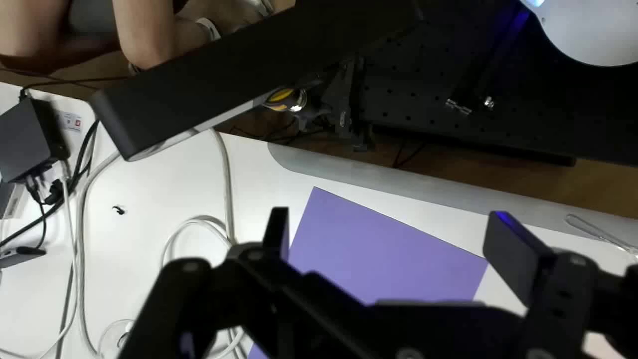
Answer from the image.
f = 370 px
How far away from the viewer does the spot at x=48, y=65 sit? 106.6 centimetres
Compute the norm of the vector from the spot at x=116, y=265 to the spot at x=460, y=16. 66.3 centimetres
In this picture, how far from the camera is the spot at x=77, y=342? 66.2 centimetres
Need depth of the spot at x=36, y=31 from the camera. 96.7 centimetres
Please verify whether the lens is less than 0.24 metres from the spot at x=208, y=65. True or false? True
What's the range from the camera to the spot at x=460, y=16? 46.9 centimetres
